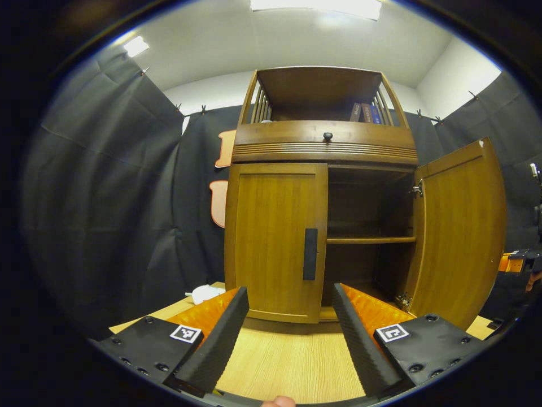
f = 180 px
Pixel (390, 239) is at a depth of 40 cm.
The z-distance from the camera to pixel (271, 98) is 88 cm.
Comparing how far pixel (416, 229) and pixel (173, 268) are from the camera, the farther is pixel (173, 268).
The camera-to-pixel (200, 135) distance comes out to 121 cm.
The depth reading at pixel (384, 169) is 43 cm.
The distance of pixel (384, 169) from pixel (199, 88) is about 286 cm.
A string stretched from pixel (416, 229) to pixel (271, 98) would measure 100 cm.
